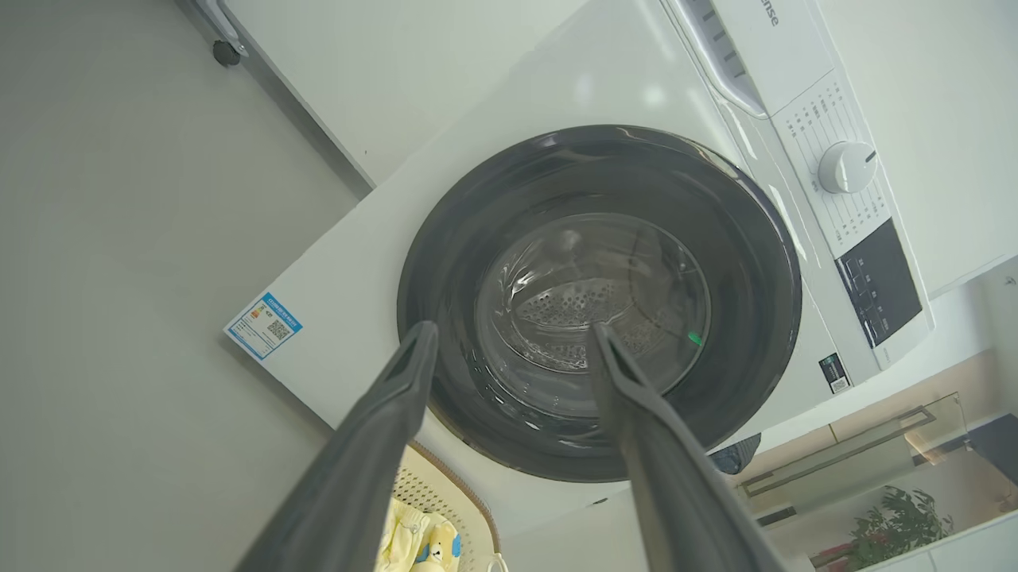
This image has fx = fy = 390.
Input: Down or up: in the picture, where is the blue label sticker compared with the caster?
(1) up
(2) down
Output: (2) down
Input: Is the blue label sticker skinnier than 4.8 cm?
(1) Yes
(2) No
Output: (2) No
Input: Imagine the robot picked up the caster and placed it at the blue label sticker. Would it have moved the object closer to the camera or farther from the camera?
(1) closer
(2) farther
Output: (1) closer
